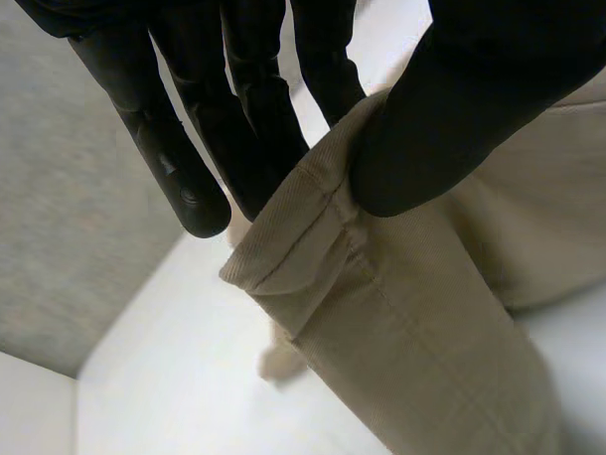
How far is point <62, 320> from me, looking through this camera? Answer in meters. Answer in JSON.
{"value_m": 0.703}
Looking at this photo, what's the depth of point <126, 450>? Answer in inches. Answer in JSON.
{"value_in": 18.6}
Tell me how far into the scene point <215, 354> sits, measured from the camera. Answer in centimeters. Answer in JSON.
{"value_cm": 46.1}
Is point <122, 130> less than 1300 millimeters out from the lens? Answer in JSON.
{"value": true}
